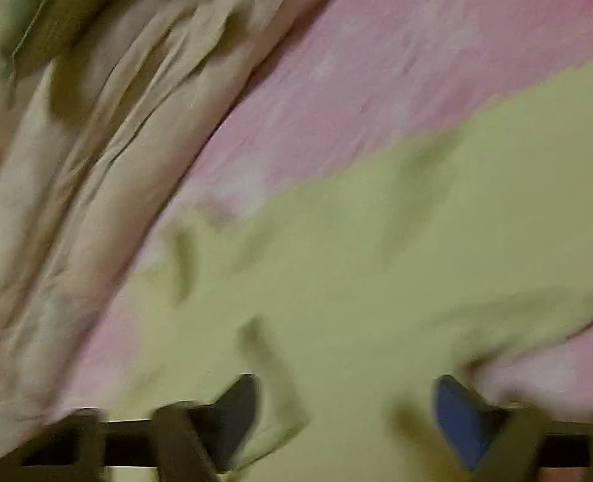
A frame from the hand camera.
The spot at <218, 12> is at a depth of 15.1 in.
The spot at <317, 192> has a depth from the camera of 12.8 in.
The estimated distance from the spot at <348, 264> to the spot at <139, 189> is 11.4 in.
In this image, the depth of the spot at <139, 189> is roughly 18.7 in.
The spot at <178, 446> has a depth from the camera of 3.1 in.
